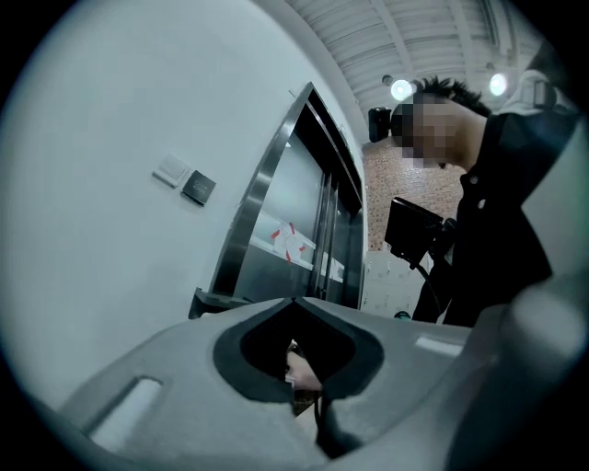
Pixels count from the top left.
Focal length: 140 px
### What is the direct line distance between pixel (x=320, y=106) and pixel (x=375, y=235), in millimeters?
2397 millimeters

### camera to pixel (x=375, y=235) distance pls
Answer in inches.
99.7 inches

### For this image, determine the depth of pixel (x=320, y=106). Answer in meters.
1.418 meters

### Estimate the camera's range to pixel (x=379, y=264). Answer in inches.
74.7 inches

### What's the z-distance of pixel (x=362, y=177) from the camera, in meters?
3.158 meters

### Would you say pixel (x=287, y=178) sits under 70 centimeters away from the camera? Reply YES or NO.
NO

